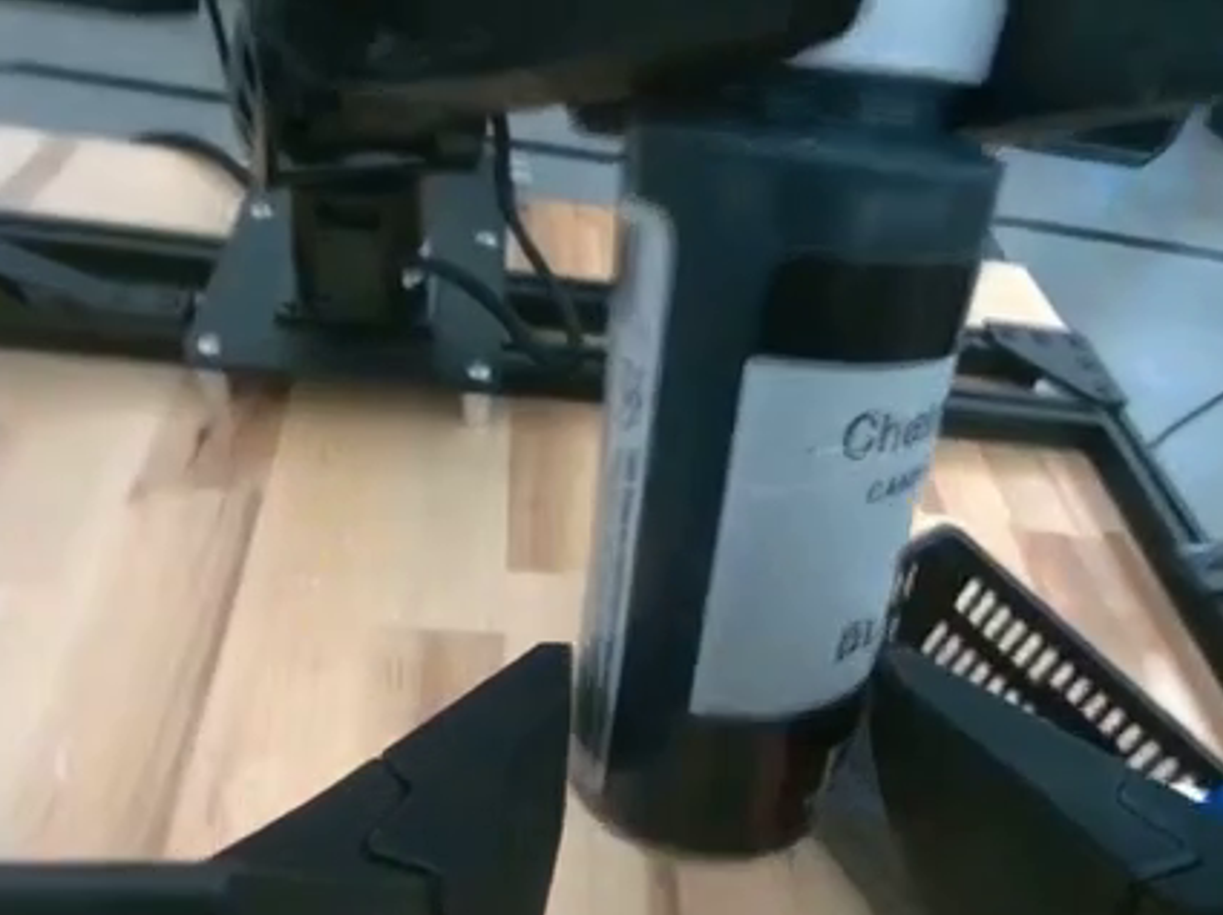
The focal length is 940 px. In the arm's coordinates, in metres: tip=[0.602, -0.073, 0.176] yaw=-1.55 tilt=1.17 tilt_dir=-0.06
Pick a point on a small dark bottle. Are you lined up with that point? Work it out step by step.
Small dark bottle: at (732, 516)
Spot straight below the gripper: (743, 679)
Gap right in the picture ~ -0.010 m
Gap up in the picture ~ -0.008 m (as if seen from straight overhead; perspective puts the point's pixel above the landing spot)
Picture right, in the arm's axes = (cos(yaw), sin(yaw)) = (cos(-1.55), sin(-1.55)) = (0.021, -1.000)
Picture up, in the arm's axes = (-sin(yaw), cos(yaw)) = (1.000, 0.021)
Move = gap right * picture right + gap up * picture up = -0.010 * (0.021, -1.000) + (-0.008) * (1.000, 0.021) = (-0.008, 0.010) m
Goal = tip + move = (0.602, -0.073) + (-0.008, 0.010) = (0.594, -0.063) m
Distance to move = sqrt((-0.008)**2 + 0.010**2) = 0.013 m
Lined up (within 0.02 m)? 0.013 < 0.02, so yes
